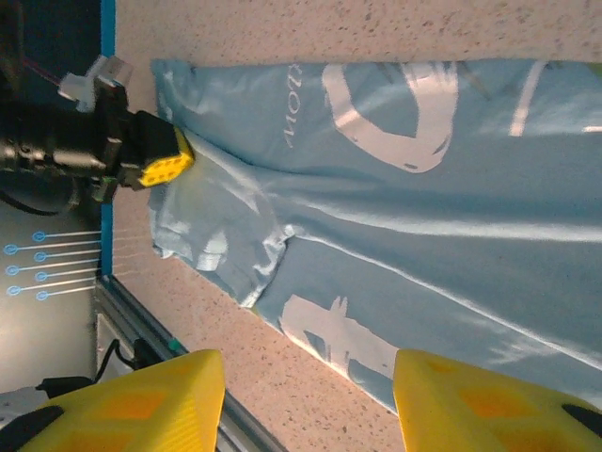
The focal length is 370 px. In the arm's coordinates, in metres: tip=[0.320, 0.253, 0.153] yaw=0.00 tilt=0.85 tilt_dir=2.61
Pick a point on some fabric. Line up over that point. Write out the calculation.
Fabric: at (404, 206)
Going straight down, the gripper lands at: (493, 281)
Error right in the picture ≈ -0.051 m
Error up in the picture ≈ 0.040 m
Picture right, in the arm's axes = (cos(yaw), sin(yaw)) = (cos(0.00), sin(0.00)) = (1.000, 0.000)
Picture up, in the arm's axes = (-sin(yaw), cos(yaw)) = (0.000, 1.000)
Move = error right × picture right + error up × picture up = -0.051 × (1.000, 0.000) + 0.040 × (0.000, 1.000) = (-0.051, 0.040) m
Target = tip + move = (0.320, 0.253) + (-0.051, 0.040) = (0.269, 0.293) m
Distance to move = √((-0.051)² + 0.040²) = 0.065 m
Lined up before the move (within 0.02 m)? 0.065 ≥ 0.02, so no
